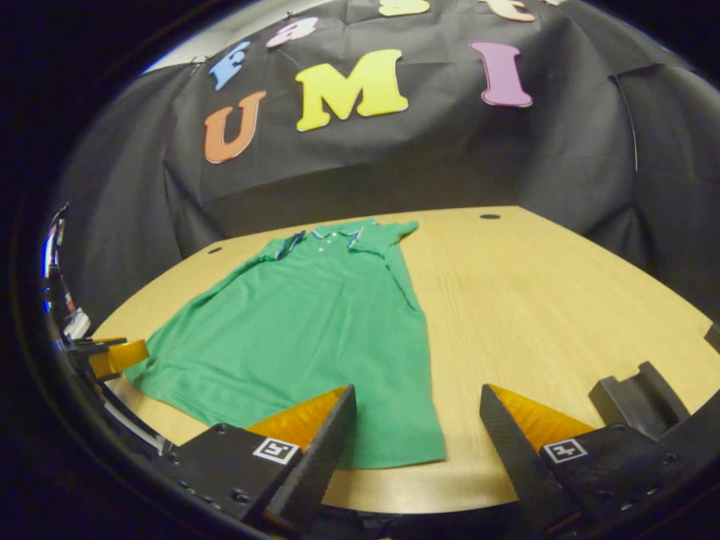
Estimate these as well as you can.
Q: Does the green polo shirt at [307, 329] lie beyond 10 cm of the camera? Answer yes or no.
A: Yes.
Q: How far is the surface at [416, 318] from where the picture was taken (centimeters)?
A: 25.7 cm or so.
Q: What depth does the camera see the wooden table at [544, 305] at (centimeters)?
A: The depth is 22.0 cm.
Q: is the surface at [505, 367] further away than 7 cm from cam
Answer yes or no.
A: Yes.
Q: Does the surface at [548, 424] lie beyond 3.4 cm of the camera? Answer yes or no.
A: Yes.
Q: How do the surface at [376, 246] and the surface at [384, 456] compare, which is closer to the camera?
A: It's the surface at [384, 456].
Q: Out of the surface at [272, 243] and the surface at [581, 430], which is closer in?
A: That's the surface at [581, 430].
